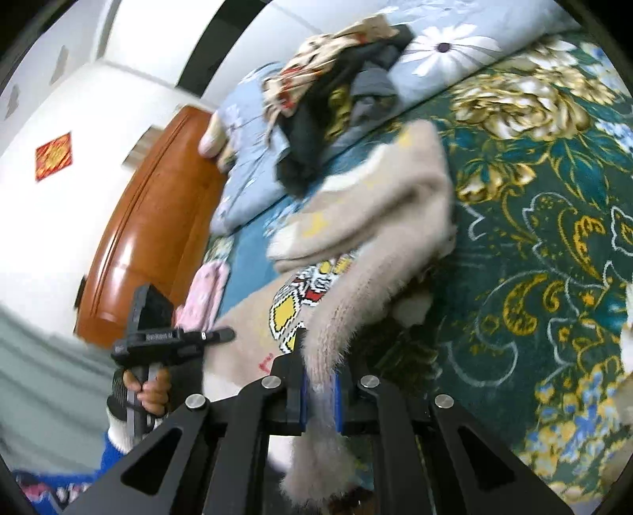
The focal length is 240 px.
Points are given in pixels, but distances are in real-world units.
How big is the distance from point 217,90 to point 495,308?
216.5 centimetres

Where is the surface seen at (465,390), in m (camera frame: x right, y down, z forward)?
(0.141, 0.111, 0.177)

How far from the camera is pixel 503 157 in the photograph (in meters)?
0.205

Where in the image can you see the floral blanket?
(554, 237)

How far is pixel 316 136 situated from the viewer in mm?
458

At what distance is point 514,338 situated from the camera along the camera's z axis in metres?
0.157

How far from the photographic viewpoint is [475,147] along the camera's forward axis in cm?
24.0

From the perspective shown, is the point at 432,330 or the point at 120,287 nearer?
the point at 432,330

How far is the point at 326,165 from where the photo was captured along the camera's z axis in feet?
1.740

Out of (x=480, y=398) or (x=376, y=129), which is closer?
(x=480, y=398)

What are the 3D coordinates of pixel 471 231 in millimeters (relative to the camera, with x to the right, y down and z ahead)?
(172, -45, 225)

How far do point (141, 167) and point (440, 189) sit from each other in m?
1.593

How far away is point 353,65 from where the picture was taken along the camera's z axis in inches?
13.53

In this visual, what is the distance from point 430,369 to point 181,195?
1.434m

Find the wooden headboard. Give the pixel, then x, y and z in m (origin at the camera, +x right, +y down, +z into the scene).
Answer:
(150, 221), at (-0.894, -0.273, 1.074)

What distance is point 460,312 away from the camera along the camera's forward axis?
0.211 m

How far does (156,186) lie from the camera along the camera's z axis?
112.0 centimetres

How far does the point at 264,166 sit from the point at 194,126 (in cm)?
107.9
